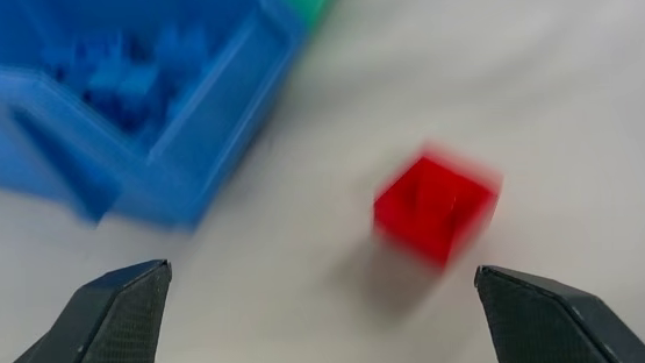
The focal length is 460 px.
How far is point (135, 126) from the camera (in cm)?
22.7
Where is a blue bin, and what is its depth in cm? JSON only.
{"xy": [95, 97], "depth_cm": 23.2}
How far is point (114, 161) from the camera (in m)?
0.160
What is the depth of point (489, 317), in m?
0.098
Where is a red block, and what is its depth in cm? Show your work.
Position in the image: (437, 207)
Opposite edges: (399, 249), (467, 165)
Span in the image = sqrt((467 - 399)^2 + (249 - 165)^2) = 108 px
Physical span: about 4.0 cm
Distance from the camera = focal length * physical span / span in the image = 460 * 4.0 / 108 = 17.0 cm
